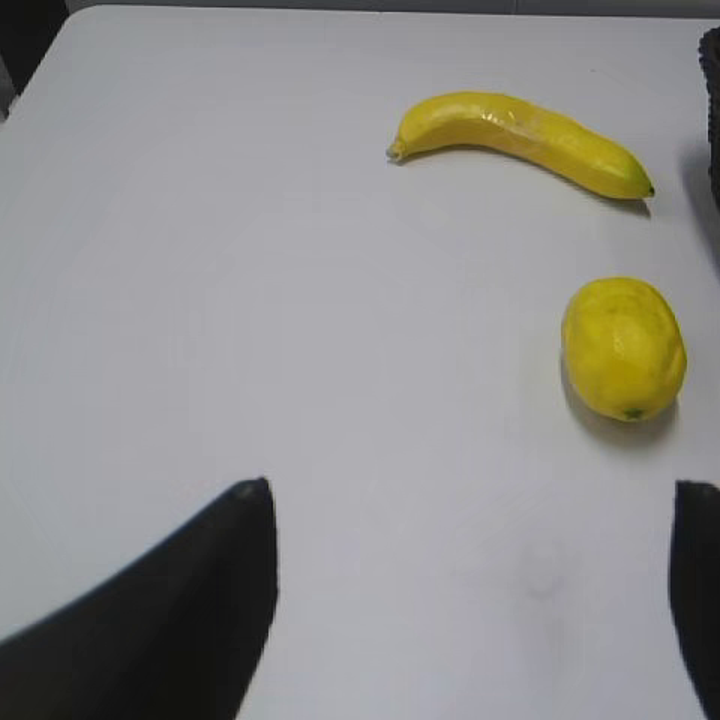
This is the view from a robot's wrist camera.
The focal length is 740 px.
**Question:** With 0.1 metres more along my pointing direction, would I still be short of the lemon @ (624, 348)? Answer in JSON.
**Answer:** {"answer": true}

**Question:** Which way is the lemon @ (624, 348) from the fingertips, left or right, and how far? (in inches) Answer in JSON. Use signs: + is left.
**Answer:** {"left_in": -2.9}

